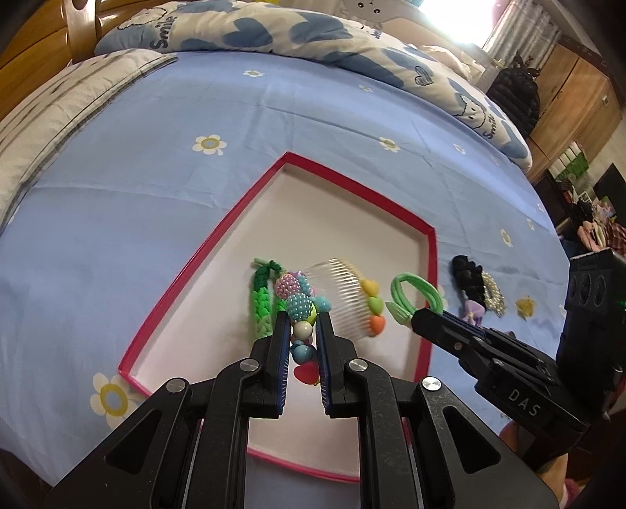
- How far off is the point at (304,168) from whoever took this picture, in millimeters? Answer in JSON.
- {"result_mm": 288}
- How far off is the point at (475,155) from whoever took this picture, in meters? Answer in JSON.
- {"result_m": 0.581}
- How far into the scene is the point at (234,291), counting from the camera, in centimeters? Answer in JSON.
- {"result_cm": 19.6}
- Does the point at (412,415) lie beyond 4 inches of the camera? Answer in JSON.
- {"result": false}
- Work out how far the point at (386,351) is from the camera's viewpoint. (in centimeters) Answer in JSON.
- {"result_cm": 20.1}
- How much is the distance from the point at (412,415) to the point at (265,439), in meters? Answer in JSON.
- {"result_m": 0.129}
